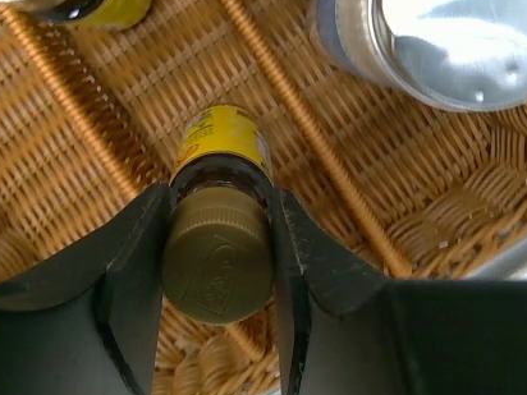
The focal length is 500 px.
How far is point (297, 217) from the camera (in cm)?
11.5
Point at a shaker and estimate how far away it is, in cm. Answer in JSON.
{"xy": [468, 9], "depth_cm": 12.6}
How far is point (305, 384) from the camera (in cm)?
8.0
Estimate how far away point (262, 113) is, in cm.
28.7
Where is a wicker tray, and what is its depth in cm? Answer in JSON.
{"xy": [1, 131], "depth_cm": 28.3}
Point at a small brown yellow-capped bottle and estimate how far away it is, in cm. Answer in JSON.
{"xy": [218, 255], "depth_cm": 12.2}
